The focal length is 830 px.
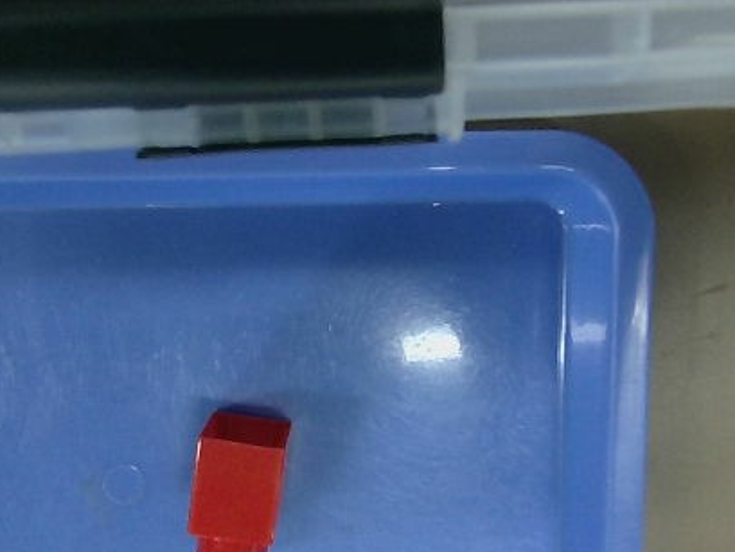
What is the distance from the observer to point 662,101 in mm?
148

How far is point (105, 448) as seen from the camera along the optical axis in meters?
0.324

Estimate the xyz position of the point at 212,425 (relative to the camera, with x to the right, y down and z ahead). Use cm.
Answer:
(-5.7, 5.5, 30.6)

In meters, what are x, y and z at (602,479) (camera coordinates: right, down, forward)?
(0.089, 0.077, 0.310)

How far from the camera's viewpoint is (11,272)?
314 millimetres

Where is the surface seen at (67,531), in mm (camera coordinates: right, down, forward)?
(-120, 102, 329)

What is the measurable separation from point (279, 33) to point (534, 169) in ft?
0.557

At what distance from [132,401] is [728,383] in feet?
0.764

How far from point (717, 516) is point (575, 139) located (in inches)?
6.56

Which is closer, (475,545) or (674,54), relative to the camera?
(674,54)

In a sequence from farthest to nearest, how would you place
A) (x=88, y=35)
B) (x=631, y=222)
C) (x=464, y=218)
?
(x=464, y=218) → (x=631, y=222) → (x=88, y=35)

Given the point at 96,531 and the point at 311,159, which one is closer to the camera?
the point at 311,159

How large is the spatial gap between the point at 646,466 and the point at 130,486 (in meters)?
0.199

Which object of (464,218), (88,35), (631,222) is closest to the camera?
(88,35)

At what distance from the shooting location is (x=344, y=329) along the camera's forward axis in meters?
0.319

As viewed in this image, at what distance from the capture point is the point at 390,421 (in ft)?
1.062

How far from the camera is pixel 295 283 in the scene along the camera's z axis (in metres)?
0.316

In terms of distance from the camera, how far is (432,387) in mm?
322

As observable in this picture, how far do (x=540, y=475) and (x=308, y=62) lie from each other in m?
0.237

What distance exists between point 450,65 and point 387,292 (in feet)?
0.609

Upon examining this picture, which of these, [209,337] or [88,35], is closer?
[88,35]

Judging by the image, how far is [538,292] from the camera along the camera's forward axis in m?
0.317

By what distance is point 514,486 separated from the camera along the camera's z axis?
328mm
